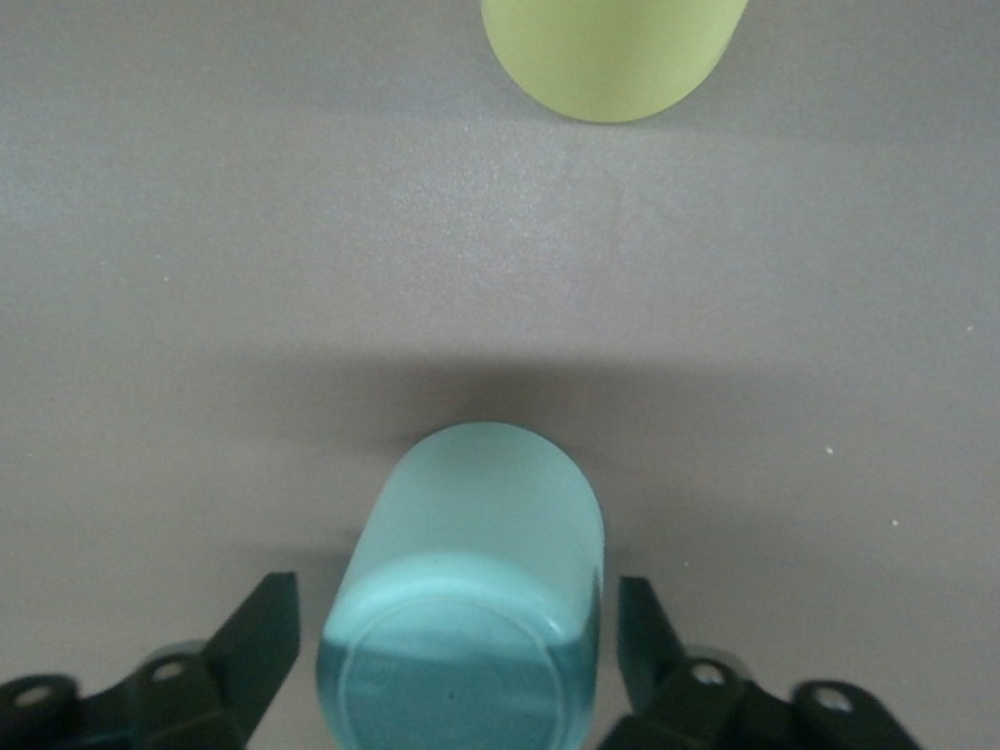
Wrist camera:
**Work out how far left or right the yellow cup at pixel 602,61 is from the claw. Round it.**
Right 4 centimeters

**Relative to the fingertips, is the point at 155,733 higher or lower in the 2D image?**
Lower

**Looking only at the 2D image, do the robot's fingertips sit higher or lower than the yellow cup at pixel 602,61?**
Lower

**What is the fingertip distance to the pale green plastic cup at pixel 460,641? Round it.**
Approximately 5 centimeters

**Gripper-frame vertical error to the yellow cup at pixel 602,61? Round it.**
Up 14 centimeters

